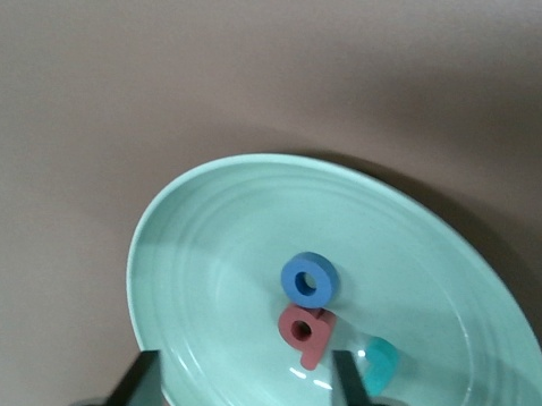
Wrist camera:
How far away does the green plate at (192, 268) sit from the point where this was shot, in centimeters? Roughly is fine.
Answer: 22 centimeters or so.
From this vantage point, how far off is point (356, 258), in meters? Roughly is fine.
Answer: Its depth is about 0.18 meters.
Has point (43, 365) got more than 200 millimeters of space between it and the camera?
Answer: Yes.
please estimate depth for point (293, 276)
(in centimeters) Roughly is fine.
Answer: 19 centimeters.
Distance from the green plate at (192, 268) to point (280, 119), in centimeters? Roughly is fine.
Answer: Looks like 9 centimeters.
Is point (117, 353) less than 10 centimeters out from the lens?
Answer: No.
